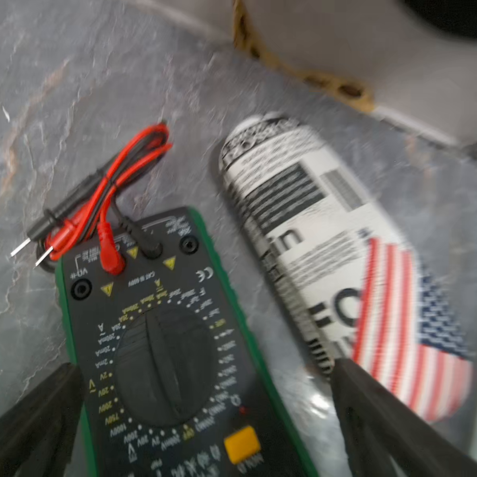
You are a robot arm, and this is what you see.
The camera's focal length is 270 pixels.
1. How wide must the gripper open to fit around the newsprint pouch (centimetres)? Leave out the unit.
6
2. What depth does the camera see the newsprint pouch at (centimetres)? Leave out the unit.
12
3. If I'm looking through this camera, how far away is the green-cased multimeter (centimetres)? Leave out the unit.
12
